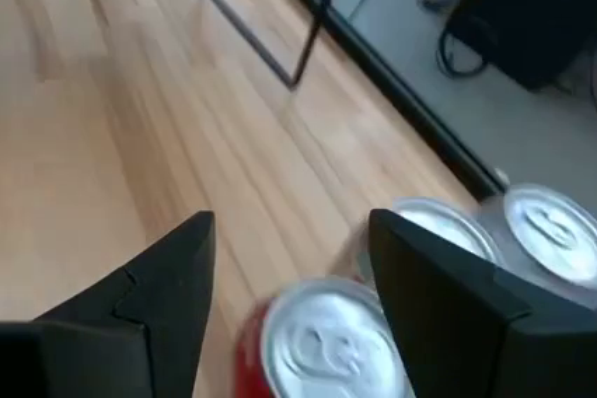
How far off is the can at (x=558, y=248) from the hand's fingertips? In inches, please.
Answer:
6.4 inches
